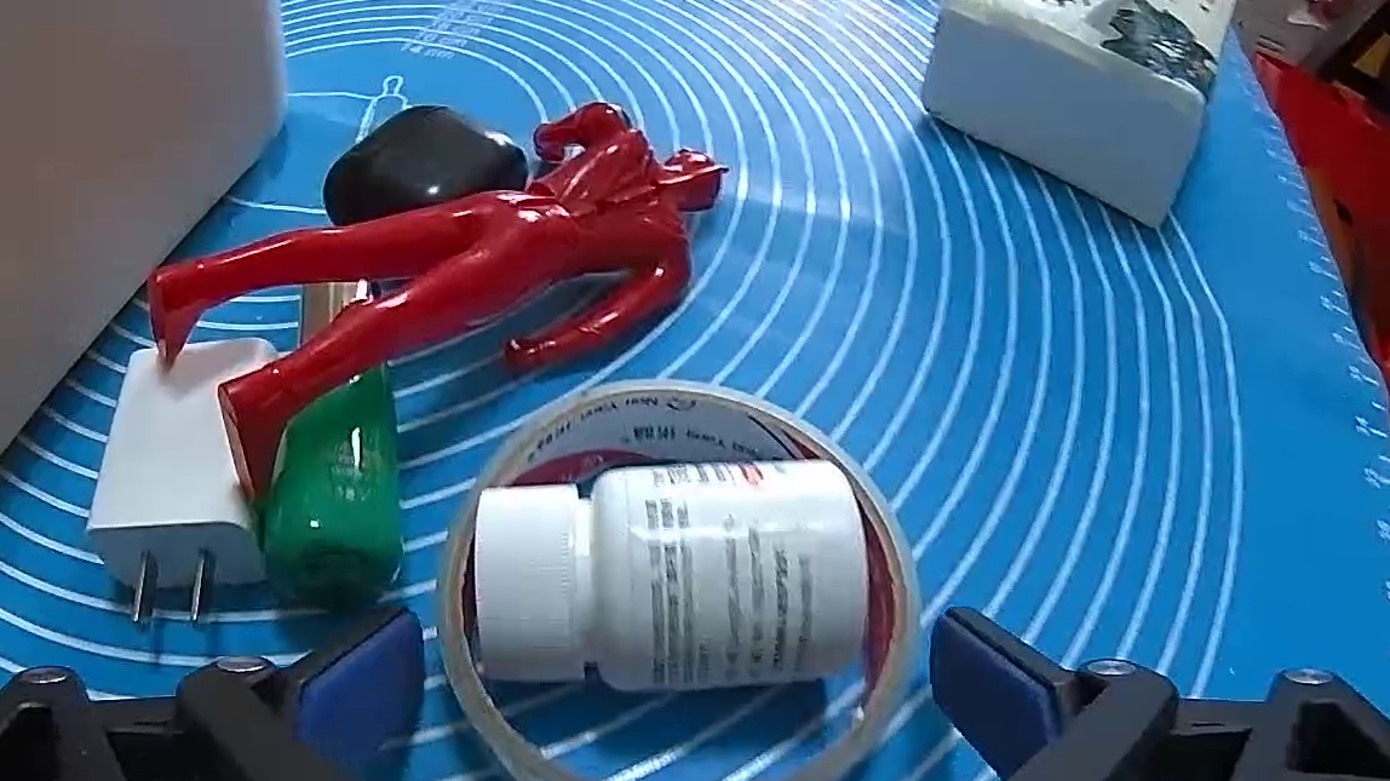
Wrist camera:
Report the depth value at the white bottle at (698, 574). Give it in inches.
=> 5.1
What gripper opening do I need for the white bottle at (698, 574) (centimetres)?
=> 3.3
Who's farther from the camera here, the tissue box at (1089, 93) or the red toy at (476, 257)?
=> tissue box
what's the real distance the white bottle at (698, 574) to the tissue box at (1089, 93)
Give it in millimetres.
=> 204
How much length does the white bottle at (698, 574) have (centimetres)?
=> 5.6
